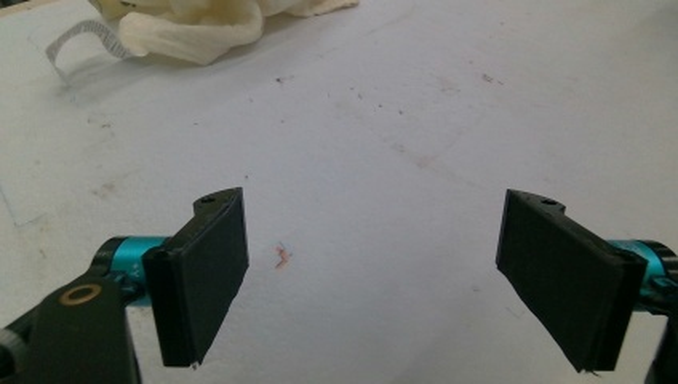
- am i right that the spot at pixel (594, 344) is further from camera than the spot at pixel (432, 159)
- Nope
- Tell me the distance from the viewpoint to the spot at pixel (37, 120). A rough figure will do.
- 221 mm
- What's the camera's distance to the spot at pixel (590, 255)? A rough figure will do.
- 67 mm
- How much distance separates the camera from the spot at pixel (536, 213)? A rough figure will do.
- 84 mm
